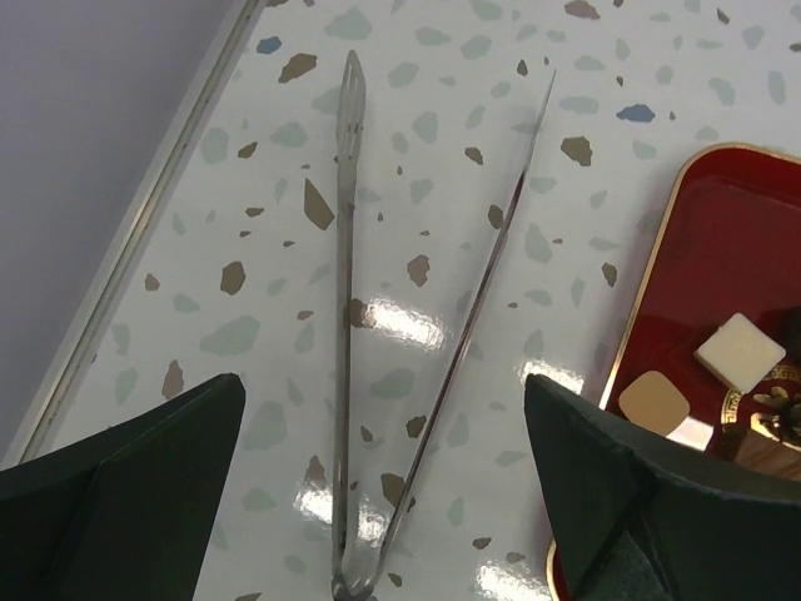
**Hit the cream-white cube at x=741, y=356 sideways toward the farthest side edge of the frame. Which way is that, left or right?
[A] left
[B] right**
[A]

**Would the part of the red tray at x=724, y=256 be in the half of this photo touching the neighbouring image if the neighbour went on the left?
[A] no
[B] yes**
[A]

